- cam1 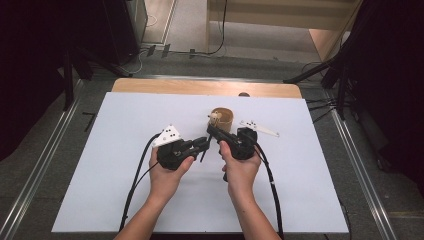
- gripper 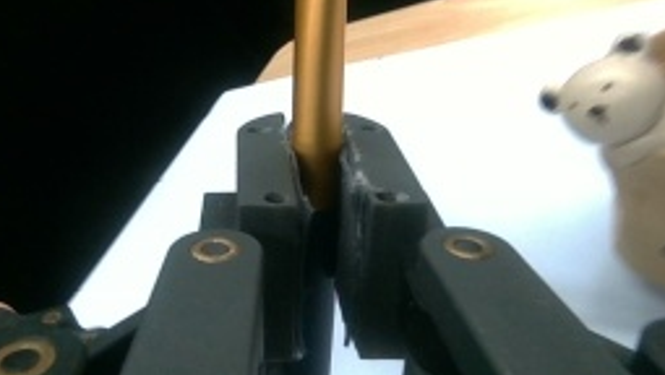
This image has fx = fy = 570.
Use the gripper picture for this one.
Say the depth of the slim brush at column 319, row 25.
10 centimetres.

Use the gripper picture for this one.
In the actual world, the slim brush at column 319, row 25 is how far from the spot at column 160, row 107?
123 centimetres.

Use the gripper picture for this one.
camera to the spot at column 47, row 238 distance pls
107 centimetres.

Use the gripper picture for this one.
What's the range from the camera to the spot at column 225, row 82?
139 centimetres.

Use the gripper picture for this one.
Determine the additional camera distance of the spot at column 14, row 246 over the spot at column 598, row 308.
79 centimetres.

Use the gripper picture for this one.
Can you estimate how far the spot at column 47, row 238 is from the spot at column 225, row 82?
57 centimetres.

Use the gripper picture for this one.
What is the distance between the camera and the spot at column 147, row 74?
123 centimetres.

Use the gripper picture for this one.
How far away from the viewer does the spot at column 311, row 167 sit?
11 centimetres.

